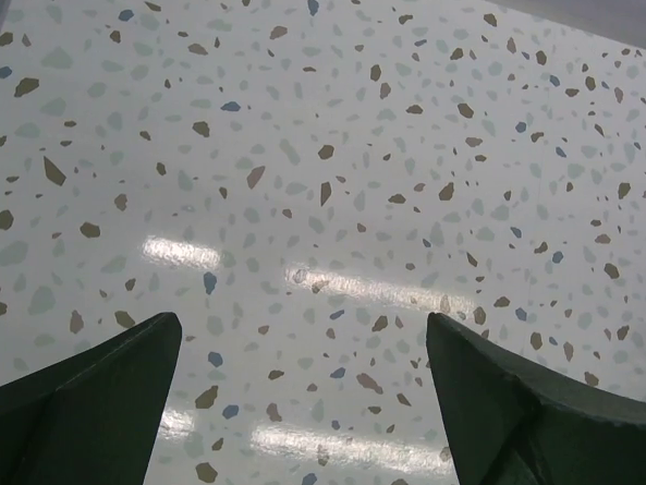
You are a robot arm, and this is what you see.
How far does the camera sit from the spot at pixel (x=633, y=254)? 49.6 centimetres
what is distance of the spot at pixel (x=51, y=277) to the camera 39.3 centimetres
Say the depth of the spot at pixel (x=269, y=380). 40.8 centimetres
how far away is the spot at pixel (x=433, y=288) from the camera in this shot 45.0 centimetres
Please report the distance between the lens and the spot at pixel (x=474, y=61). 50.4 centimetres
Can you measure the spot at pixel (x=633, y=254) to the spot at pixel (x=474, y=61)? 29.6 centimetres
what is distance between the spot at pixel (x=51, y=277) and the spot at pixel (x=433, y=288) 37.5 centimetres
